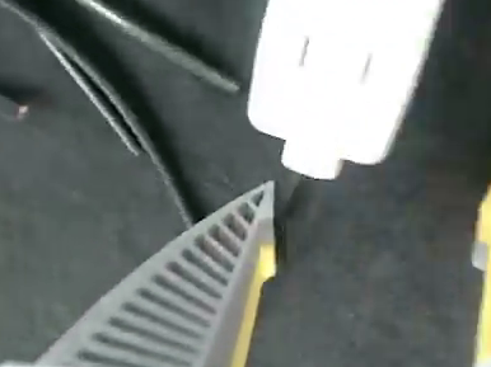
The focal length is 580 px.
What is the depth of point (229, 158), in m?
0.14
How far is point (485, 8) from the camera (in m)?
0.12
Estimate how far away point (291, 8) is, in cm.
12.1
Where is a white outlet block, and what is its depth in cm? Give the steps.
Position in the image: (356, 37)
Edge pixels: (266, 10), (426, 55)
Span in pixels = √((426 - 266)² + (55 - 10)²) = 166 px
Actual span ≈ 3.5 cm
Distance = focal length · actual span / span in pixels = 580 · 3.5 / 166 = 12.2 cm
